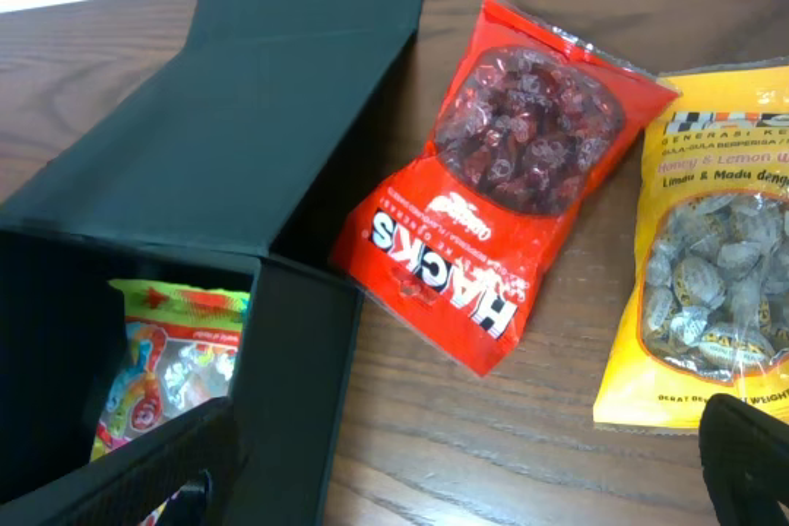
1. With only leftward moves allowed in the camera's view, which of the lid or the gummy packet at (453, 235) should be moved to close the gap between them?
the gummy packet
2. If you stuck a marker halfway between the lid and the gummy packet at (453, 235), which side of the marker would the gummy packet at (453, 235) be on, right or left?
right
